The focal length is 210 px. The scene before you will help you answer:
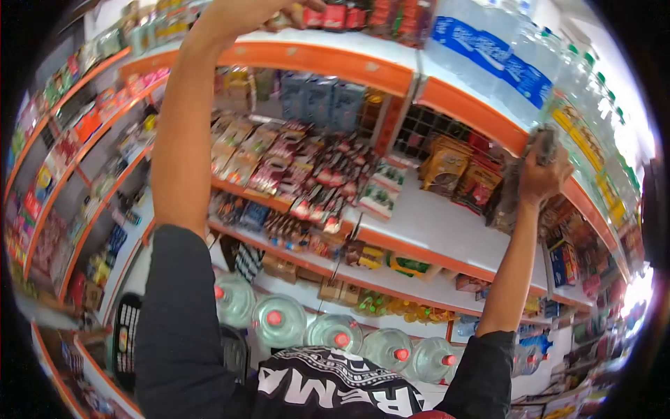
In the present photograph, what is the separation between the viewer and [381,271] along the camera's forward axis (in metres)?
0.900

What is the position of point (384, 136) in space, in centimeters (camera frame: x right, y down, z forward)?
(16.8, -24.9, 65.1)

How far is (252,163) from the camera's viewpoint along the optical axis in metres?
0.578

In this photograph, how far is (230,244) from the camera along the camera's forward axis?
110.5 cm

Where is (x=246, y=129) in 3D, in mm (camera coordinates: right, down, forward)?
(-282, -270, 621)

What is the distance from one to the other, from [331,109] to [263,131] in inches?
9.60

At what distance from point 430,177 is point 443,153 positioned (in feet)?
0.305

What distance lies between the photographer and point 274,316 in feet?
2.512

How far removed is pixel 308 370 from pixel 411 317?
1065 mm

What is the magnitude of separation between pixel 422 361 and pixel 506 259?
916mm

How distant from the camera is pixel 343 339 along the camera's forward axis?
0.762m

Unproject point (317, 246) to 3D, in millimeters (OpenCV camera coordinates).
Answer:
(-62, 137, 862)

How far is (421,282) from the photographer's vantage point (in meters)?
0.887

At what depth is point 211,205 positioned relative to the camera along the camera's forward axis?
2.784 ft

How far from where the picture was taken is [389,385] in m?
0.216

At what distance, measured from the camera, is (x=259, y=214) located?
862 millimetres
